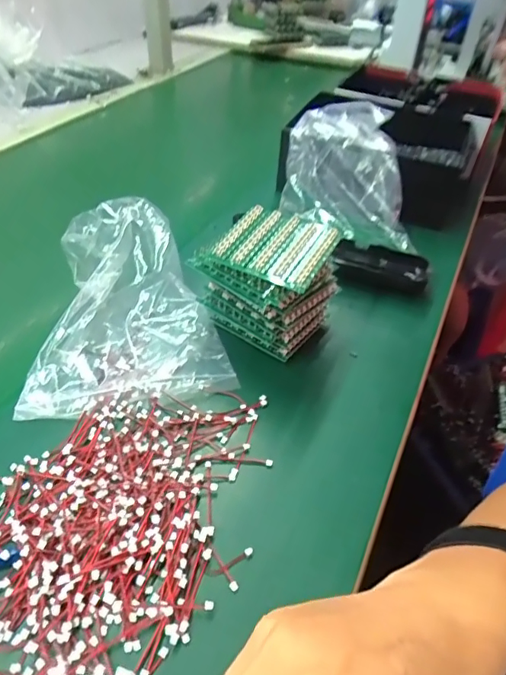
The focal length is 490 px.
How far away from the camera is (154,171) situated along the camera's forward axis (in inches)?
50.94

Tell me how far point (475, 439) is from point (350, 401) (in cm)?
51.1

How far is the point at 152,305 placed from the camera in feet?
1.583

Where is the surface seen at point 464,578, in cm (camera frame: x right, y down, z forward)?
(9.4, 10.7, 21.7)

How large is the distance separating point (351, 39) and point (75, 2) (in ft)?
2.354

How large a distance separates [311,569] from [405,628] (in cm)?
15.0

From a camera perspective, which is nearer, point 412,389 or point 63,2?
point 412,389

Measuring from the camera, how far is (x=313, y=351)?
46.8 centimetres

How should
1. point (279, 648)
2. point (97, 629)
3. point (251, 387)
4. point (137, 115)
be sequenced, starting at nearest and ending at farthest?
1. point (279, 648)
2. point (97, 629)
3. point (251, 387)
4. point (137, 115)

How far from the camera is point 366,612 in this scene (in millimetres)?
187

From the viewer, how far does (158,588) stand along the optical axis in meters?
0.302

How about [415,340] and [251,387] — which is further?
[415,340]

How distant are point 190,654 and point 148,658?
23mm

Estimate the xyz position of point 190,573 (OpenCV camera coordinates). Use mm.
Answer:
(-39, 147, 305)

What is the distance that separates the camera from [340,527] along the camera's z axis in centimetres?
35.0

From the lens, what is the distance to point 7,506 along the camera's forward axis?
32.8cm

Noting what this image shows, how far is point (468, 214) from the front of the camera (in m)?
0.847

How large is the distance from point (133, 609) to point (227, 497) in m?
0.091

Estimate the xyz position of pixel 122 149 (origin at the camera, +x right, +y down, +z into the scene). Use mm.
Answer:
(-317, -456, 1192)

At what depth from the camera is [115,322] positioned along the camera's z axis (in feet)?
1.478

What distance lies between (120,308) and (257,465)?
0.761 feet

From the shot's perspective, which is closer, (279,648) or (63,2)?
(279,648)

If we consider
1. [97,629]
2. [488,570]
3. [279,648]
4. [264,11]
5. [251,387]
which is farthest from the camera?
[264,11]
